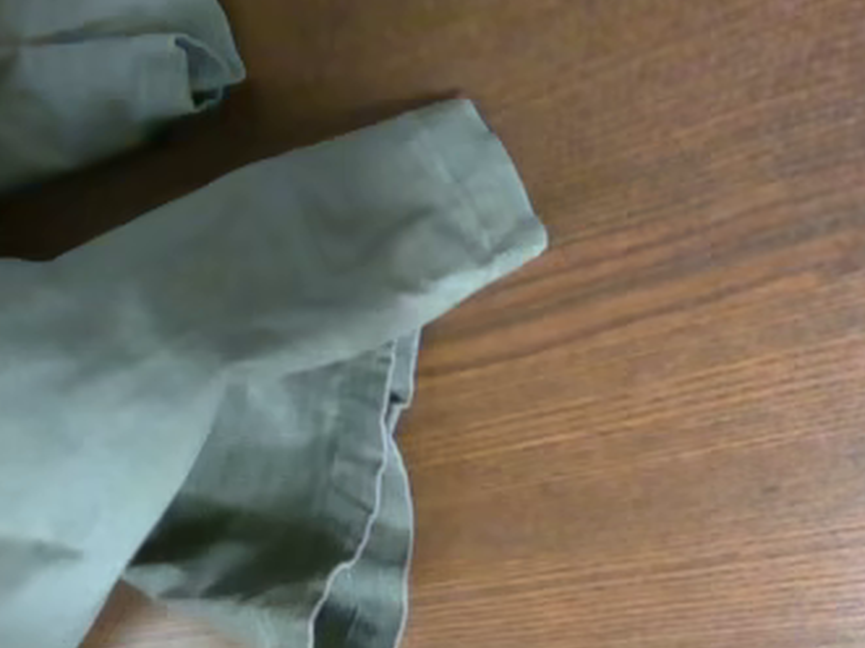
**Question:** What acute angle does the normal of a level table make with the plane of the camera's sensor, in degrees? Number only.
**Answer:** 72

